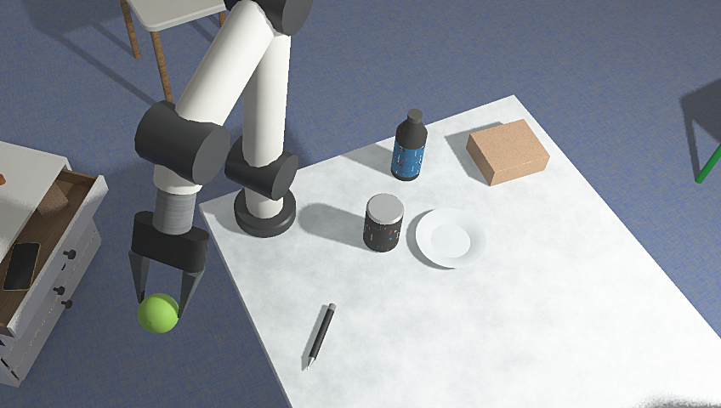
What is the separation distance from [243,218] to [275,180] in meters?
0.17

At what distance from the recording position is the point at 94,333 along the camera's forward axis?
2.19m

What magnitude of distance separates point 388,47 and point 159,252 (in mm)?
2077

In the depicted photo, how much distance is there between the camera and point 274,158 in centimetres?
130.9

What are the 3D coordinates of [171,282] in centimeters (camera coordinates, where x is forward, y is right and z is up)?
(231.1, -61.4, -25.5)

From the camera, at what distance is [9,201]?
1937mm

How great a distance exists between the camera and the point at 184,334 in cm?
220.7

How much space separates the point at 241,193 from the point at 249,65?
44.6cm

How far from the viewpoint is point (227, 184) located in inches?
100.63

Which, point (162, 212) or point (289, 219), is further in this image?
point (289, 219)

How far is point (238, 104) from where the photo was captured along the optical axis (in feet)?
9.15

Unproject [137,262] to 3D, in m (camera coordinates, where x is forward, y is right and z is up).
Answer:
(1.175, -0.368, -0.096)

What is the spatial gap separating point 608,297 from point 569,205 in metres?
0.23

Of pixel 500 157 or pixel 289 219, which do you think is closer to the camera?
pixel 289 219

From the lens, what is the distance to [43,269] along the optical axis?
1.84m

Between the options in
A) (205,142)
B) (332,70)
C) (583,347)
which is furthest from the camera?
(332,70)

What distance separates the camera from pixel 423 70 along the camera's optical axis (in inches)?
116.68

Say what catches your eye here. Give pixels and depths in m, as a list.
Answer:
- bottle (409, 147): 1.468 m
- marker (321, 334): 1.319 m
